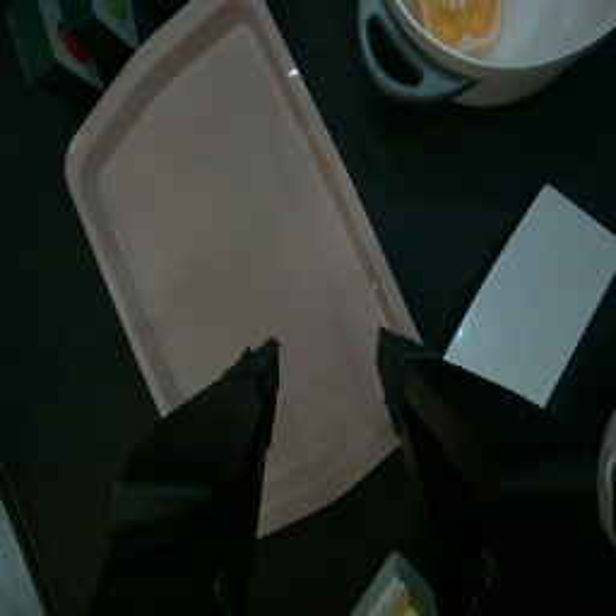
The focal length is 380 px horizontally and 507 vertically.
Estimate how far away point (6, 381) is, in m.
0.282
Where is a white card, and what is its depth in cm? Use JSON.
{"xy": [542, 289], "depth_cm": 19.9}
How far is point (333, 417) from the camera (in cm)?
22.7
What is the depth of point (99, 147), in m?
0.256
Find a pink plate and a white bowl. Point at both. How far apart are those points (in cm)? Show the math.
Pink plate: at (208, 241), depth ≈ 24.4 cm
White bowl: at (542, 42), depth ≈ 19.6 cm
Gap in the image plane ≈ 20.1 cm
Depth gap = 24.4 - 19.6 = 4.8 cm
Straight-line distance = √(gap in the image plane² + depth gap²) = √(20.1² + 4.8²) = 20.7 cm
